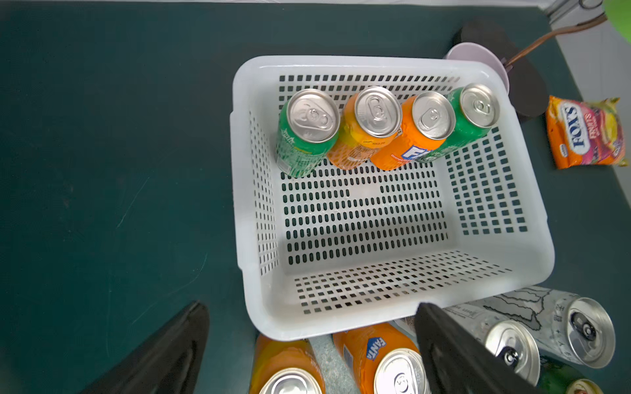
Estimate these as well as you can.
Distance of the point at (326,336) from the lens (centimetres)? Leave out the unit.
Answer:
29.1
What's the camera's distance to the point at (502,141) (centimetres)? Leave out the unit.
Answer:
27.5
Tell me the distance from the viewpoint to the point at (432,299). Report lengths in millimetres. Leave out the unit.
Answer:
216
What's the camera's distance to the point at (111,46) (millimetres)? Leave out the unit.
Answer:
311
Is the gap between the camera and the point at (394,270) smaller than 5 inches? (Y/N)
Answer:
N
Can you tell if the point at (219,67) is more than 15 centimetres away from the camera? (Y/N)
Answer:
Y
